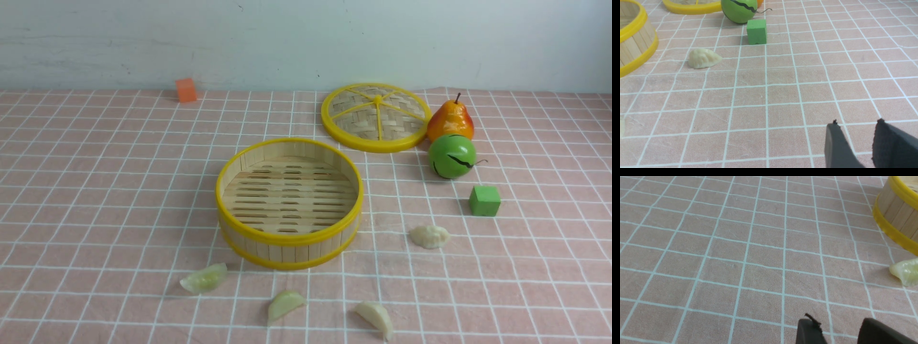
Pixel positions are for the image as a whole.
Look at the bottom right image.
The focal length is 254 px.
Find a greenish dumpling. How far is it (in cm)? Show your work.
Pixel: (905, 270)
Endpoints: (903, 261), (908, 286)
Size in the image = sqrt((908 - 903)^2 + (286 - 261)^2) = 25 px
True size: about 3.3 cm
Depth = focal length * true size / size in the image = 254 * 3.3 / 25 = 33.5 cm
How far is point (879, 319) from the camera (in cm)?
27.6
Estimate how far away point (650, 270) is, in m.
0.286
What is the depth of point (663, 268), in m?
0.291
